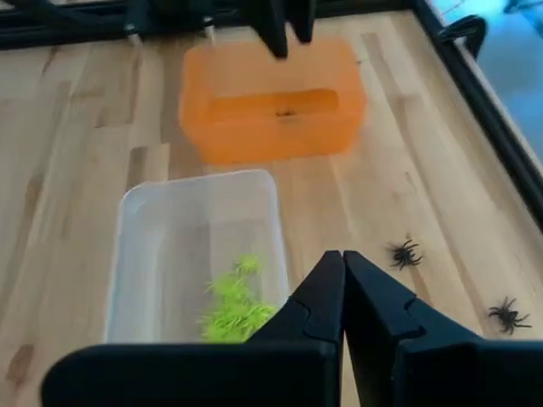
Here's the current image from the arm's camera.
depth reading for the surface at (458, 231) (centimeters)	34.0
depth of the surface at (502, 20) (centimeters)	197.2
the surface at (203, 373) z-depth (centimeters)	3.6
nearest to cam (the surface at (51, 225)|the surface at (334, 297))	surface at (334, 297)
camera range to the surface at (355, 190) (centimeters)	37.7
